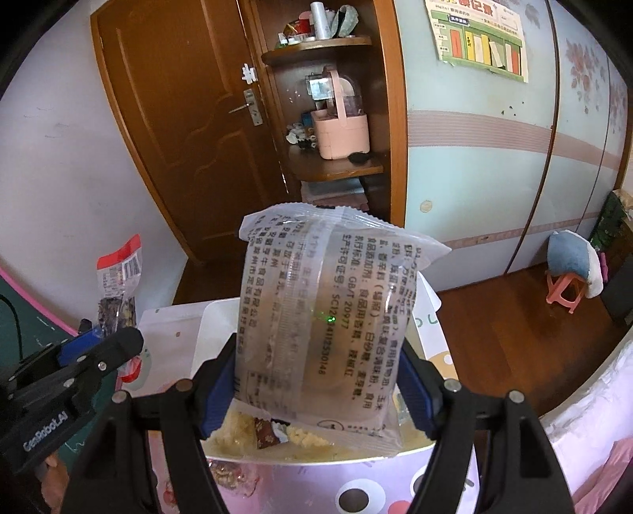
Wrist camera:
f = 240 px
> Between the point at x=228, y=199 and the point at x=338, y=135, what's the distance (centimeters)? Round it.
Looks like 82 cm.
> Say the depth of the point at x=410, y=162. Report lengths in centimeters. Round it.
I'd say 63 cm.
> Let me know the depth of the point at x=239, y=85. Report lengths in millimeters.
814 mm.
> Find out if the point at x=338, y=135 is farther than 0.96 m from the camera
No.
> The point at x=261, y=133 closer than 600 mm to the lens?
No.
